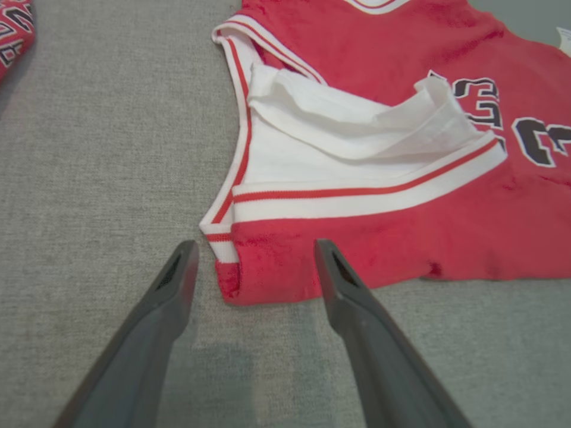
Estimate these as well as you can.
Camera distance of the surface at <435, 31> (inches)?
9.4 inches.
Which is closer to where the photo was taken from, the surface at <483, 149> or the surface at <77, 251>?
The surface at <77, 251>.
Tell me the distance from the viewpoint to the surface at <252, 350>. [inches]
4.8 inches.
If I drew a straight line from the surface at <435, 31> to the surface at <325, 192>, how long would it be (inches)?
7.8 inches.
